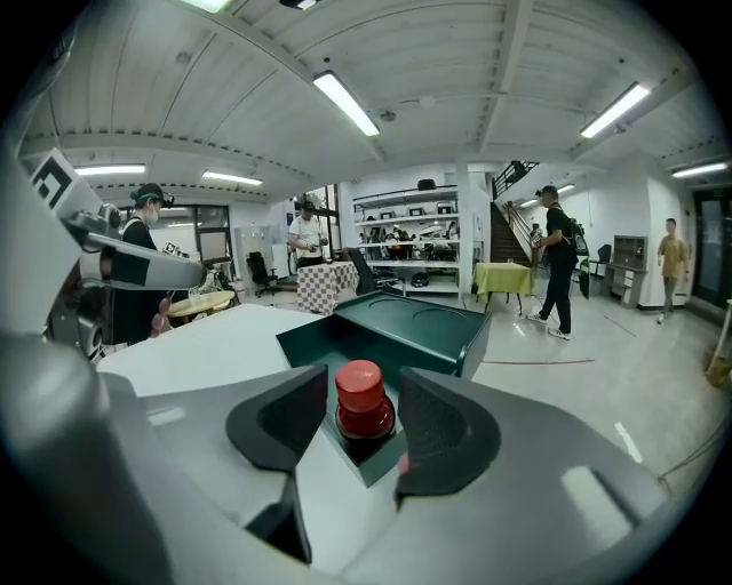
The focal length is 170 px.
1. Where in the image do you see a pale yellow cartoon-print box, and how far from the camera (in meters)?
No pale yellow cartoon-print box in view.
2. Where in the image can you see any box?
x=400, y=326
